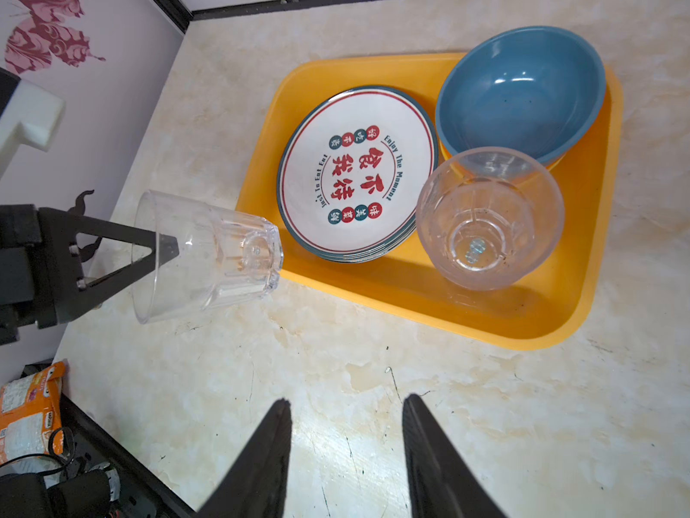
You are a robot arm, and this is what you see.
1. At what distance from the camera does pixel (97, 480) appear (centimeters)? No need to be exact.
38 centimeters
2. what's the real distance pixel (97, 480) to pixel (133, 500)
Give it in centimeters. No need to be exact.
5 centimeters
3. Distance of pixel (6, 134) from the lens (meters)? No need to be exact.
0.16 meters
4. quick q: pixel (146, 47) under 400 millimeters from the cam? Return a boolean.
false
